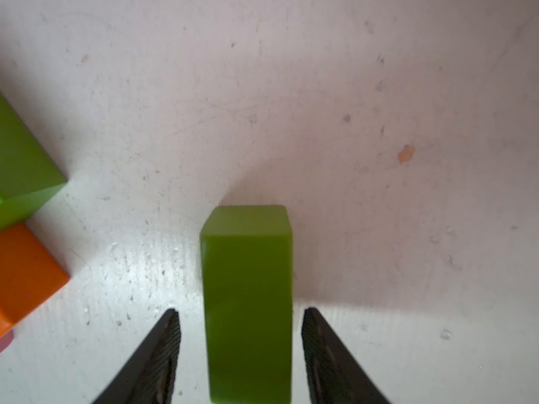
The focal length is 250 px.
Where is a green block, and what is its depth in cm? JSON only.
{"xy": [247, 239], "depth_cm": 8.0}
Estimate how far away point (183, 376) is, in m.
0.12
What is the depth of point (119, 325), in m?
0.12
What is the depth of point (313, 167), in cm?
10.2
